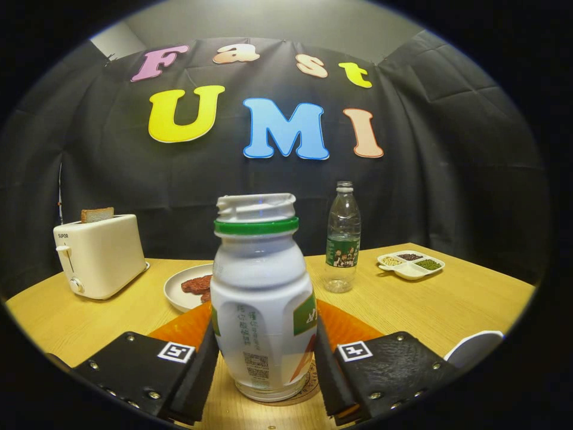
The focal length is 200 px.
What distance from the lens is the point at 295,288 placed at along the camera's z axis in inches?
3.13

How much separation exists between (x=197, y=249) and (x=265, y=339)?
0.58 meters

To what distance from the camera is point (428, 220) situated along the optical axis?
76.3 centimetres

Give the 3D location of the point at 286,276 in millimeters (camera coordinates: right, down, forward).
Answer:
(0, 30, 79)

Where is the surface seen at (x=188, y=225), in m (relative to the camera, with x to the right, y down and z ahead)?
(-0.308, 0.036, 0.565)

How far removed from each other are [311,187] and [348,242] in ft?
1.27

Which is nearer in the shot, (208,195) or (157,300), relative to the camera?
(157,300)

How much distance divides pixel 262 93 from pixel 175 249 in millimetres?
712

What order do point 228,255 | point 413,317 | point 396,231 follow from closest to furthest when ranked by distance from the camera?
1. point 228,255
2. point 413,317
3. point 396,231

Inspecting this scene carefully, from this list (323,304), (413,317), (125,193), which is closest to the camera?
(323,304)

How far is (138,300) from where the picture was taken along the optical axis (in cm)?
24.1

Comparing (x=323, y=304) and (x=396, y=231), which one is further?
(x=396, y=231)

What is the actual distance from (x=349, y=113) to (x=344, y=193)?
60.5cm

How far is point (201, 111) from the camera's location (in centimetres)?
54.8

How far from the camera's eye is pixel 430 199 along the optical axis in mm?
744

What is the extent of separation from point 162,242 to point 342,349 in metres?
0.65

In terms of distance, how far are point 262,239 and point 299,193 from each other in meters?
0.58

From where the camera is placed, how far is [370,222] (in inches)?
28.79

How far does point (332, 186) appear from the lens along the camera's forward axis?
0.68 metres

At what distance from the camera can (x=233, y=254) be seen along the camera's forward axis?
79mm

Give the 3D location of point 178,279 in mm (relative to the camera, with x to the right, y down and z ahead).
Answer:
(-210, 144, 323)

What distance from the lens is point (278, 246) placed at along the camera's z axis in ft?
0.27
